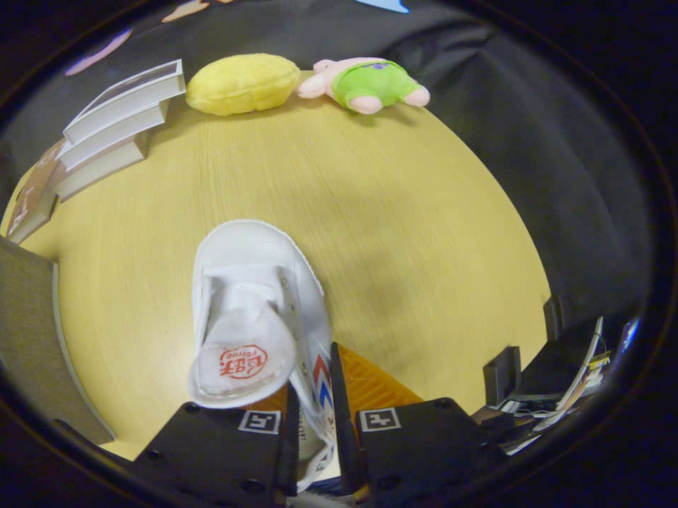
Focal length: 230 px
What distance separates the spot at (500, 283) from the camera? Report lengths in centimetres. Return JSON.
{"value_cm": 24.3}
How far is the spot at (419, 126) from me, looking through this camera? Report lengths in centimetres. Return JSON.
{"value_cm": 33.6}
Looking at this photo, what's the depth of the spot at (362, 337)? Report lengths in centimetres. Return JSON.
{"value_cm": 18.8}
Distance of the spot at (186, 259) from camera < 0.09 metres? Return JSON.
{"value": false}
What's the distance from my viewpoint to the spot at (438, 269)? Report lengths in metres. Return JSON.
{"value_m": 0.229}
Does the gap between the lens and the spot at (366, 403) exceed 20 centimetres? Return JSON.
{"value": false}
